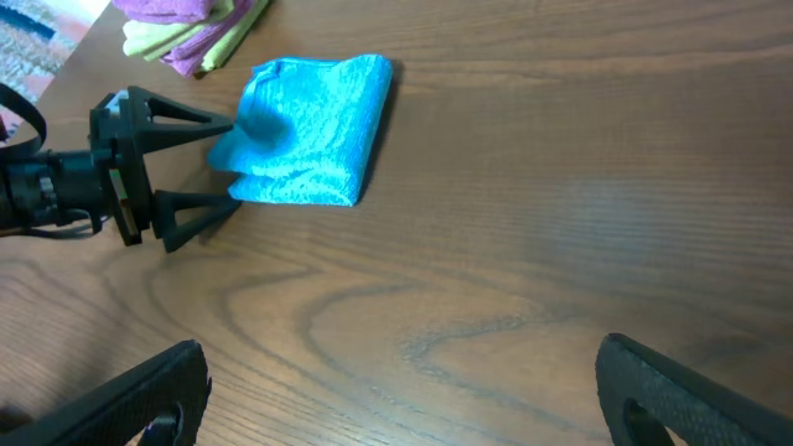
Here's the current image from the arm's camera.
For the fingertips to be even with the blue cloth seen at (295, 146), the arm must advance 28.6 centimeters.
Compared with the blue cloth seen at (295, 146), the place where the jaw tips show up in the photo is lower.
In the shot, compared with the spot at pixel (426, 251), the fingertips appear lower.
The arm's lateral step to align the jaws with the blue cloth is 9.0 centimeters to the left.
